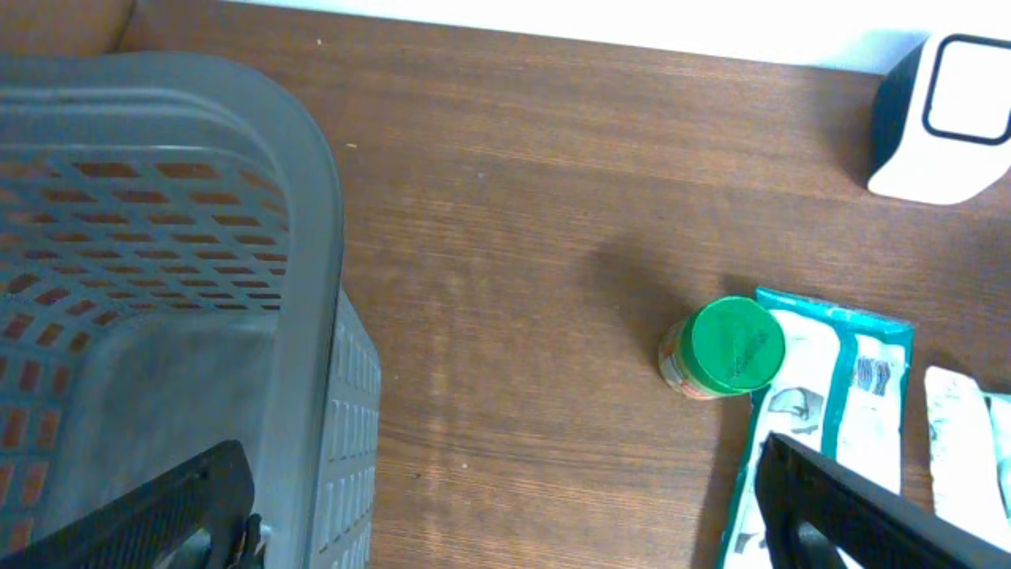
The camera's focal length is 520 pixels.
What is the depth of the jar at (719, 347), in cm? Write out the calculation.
True size: about 6.3 cm
Edge pixels: (706, 305), (735, 394)
Apparent size = sqrt((735 - 706)^2 + (394 - 305)^2) = 94 px
Distance from the camera = focal length * true size / apparent size = 520 * 6.3 / 94 = 34.9 cm
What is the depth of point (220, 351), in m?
0.413
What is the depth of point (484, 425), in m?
0.417
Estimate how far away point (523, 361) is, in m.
0.432
